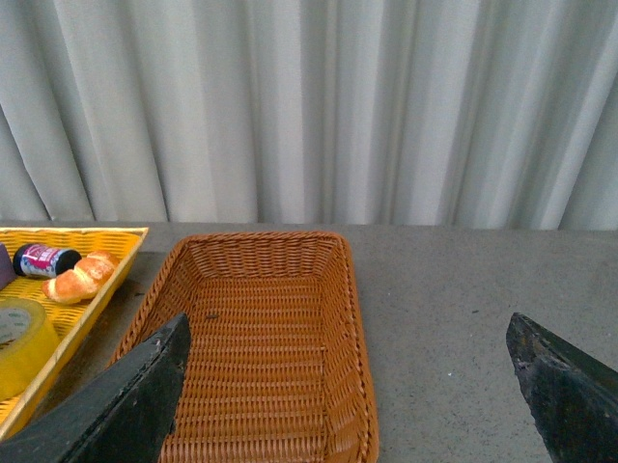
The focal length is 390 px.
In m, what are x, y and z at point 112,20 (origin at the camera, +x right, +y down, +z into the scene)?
(-0.287, -0.314, 0.553)

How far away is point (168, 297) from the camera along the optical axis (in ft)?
1.53

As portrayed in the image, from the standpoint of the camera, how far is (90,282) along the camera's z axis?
19.69 inches

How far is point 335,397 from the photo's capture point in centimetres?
37.0

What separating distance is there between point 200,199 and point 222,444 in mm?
467

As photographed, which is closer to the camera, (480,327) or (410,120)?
(480,327)

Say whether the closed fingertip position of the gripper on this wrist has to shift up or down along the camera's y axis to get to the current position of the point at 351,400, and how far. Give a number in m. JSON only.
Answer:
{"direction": "down", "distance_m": 0.124}

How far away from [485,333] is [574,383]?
444 mm

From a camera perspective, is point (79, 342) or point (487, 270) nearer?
point (79, 342)

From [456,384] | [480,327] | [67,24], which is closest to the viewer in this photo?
[456,384]

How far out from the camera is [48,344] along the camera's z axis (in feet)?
1.33

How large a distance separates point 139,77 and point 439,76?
1.576 feet

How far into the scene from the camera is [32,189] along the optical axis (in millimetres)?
706

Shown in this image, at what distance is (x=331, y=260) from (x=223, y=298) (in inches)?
6.16

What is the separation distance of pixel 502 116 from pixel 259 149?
0.42 m

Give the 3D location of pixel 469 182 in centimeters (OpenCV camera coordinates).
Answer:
(29.9, -10.0, 71.6)

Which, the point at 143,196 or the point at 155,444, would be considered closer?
the point at 155,444

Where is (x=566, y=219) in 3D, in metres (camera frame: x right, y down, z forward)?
(0.497, -0.033, 0.738)

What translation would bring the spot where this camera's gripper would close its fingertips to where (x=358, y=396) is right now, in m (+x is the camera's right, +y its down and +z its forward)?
(0.034, 0.114, 0.224)

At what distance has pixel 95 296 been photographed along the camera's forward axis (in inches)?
19.97

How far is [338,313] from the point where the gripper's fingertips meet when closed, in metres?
0.35

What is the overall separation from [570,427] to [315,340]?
0.39m

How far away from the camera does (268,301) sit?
0.51 meters

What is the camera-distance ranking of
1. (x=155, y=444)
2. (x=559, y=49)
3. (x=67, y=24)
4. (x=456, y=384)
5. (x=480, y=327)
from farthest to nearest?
(x=559, y=49)
(x=67, y=24)
(x=480, y=327)
(x=456, y=384)
(x=155, y=444)

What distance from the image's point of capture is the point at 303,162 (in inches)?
26.56

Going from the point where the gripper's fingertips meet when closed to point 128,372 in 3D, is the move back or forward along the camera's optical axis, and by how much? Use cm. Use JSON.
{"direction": "back", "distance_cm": 2.7}

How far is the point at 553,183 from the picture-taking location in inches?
27.03
